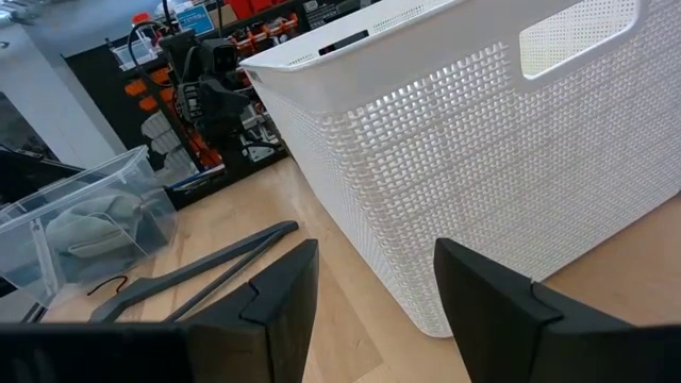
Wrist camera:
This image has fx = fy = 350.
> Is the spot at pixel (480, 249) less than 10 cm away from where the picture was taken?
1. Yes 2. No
2
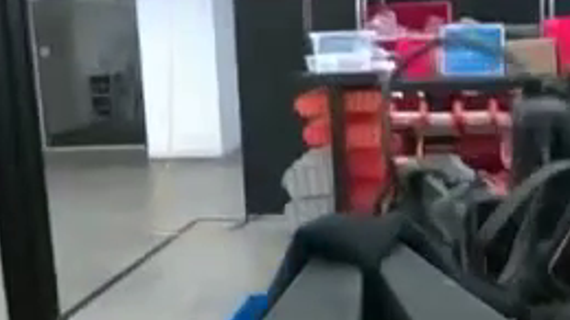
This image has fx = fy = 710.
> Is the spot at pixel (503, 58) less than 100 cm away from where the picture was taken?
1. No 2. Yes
1
